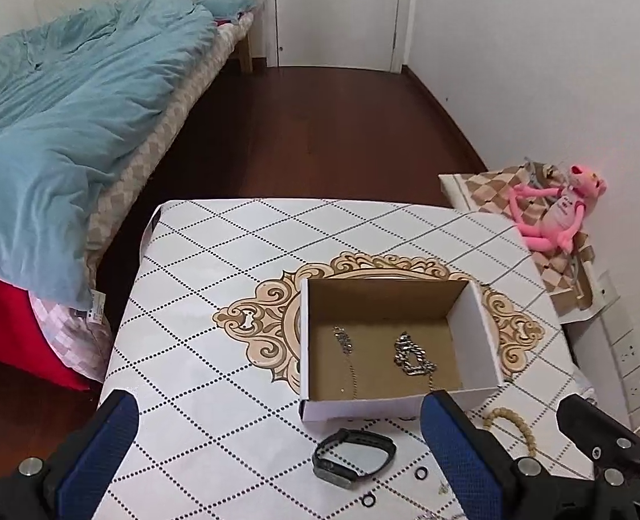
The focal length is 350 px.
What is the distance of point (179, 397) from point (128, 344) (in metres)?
0.091

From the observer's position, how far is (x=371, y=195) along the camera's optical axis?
1253 millimetres

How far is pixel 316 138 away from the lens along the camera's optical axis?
1498mm

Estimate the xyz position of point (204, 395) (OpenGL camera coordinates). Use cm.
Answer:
(-11.2, -13.3, -31.2)

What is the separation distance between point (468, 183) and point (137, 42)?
1064 millimetres

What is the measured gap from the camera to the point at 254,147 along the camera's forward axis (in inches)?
55.90

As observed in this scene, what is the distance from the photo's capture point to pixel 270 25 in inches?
75.14

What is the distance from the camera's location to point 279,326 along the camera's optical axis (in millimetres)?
373

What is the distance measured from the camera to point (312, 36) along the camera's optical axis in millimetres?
1996

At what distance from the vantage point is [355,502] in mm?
257

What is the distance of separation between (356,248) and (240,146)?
1.141m

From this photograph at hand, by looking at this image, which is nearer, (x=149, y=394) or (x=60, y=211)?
(x=149, y=394)

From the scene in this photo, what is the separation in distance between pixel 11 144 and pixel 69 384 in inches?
17.48

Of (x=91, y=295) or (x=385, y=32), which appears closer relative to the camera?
(x=91, y=295)

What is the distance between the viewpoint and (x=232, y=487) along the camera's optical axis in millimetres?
256

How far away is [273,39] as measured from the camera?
6.540ft

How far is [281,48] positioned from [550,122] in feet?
5.964

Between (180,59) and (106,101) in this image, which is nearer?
(106,101)

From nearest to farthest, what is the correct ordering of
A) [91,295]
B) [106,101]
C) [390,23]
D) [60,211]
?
[60,211]
[91,295]
[106,101]
[390,23]

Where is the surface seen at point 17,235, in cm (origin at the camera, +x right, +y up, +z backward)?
(-36.4, 4.0, -30.8)

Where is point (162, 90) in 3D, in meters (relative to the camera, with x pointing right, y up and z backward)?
(-0.335, 0.387, -0.658)

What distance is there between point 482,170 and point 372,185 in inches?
19.94

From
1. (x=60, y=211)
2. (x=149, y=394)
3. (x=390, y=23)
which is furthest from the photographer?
(x=390, y=23)
